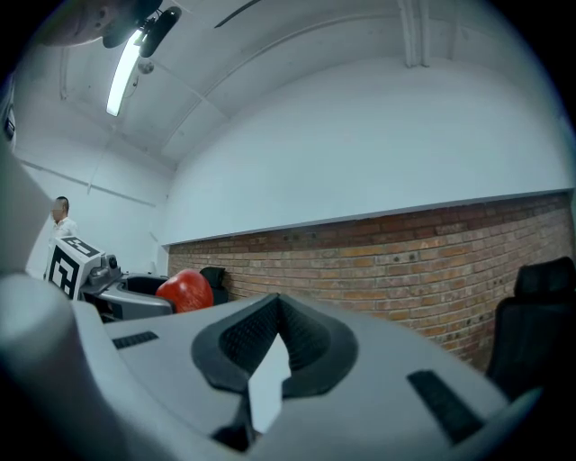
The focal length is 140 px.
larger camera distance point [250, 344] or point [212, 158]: Point [212, 158].
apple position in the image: [184, 290]
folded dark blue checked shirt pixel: Not in frame.
